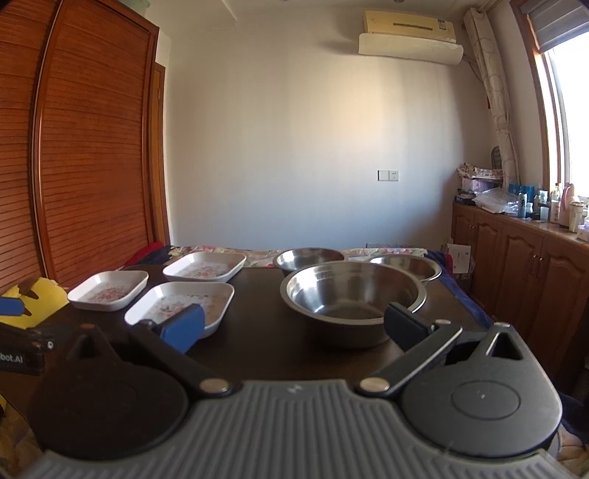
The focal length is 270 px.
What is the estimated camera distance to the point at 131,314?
1.066ft

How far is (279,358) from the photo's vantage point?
27.5 cm

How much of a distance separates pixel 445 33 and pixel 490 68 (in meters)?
0.495

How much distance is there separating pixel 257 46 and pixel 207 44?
50.7 centimetres

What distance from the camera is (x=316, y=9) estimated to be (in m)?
1.757

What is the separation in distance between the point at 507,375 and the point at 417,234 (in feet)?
7.499

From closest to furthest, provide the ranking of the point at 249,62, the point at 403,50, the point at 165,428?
the point at 165,428 → the point at 403,50 → the point at 249,62

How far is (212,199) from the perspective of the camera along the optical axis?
227.6 centimetres

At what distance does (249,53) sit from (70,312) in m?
2.366

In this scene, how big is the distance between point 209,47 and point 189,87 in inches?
17.32

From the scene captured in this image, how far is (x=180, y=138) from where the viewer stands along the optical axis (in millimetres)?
2177

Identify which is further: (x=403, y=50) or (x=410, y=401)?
(x=403, y=50)

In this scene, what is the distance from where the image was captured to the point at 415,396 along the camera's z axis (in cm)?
5.0

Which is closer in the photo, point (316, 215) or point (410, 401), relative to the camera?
point (410, 401)

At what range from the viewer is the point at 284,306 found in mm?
395

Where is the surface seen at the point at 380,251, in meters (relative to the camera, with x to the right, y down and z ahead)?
(0.458, 0.055, 1.438)

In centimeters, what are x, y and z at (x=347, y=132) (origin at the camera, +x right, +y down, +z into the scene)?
(40.7, -86.2, 201.4)

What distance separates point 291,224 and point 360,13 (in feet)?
6.671

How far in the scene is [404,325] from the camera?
0.105 m

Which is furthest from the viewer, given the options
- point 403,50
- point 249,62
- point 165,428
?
point 249,62

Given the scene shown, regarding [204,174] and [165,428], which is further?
[204,174]

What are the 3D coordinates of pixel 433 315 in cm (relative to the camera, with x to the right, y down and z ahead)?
(19.1, 10.4, 33.8)

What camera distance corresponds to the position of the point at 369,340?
10.53 inches
